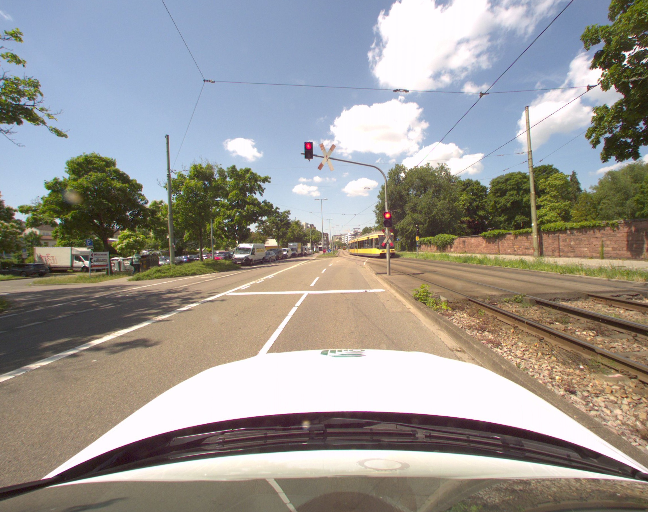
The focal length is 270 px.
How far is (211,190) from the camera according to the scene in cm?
2459

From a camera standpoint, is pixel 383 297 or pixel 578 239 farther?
pixel 578 239

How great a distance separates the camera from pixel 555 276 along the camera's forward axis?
32.2ft

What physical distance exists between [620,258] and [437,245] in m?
25.8

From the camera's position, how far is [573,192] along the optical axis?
68.1 m

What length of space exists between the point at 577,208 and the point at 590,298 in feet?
249

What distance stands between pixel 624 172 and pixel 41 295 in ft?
321

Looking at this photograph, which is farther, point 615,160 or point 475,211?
point 475,211

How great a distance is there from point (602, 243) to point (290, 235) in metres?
56.1

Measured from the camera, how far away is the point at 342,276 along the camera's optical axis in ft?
45.8

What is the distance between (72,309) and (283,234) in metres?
46.3

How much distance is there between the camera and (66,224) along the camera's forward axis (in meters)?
23.4

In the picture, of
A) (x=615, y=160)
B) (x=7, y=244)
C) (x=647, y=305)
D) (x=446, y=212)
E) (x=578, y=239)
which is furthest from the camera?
(x=446, y=212)

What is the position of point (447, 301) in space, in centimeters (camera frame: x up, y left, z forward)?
(-111, -306, 658)

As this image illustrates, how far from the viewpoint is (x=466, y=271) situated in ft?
43.1

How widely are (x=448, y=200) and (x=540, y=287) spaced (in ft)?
170

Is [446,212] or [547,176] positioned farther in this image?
[547,176]

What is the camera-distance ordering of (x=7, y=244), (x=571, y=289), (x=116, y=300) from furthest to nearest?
(x=7, y=244) → (x=116, y=300) → (x=571, y=289)

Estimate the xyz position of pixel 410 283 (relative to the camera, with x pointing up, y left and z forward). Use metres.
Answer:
(-0.97, -3.14, 9.69)

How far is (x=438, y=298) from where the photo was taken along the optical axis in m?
7.00

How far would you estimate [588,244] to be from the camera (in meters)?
15.0

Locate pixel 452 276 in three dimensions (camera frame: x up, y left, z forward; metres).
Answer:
(-0.86, -5.49, 11.29)

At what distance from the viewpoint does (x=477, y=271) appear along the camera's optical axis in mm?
12776
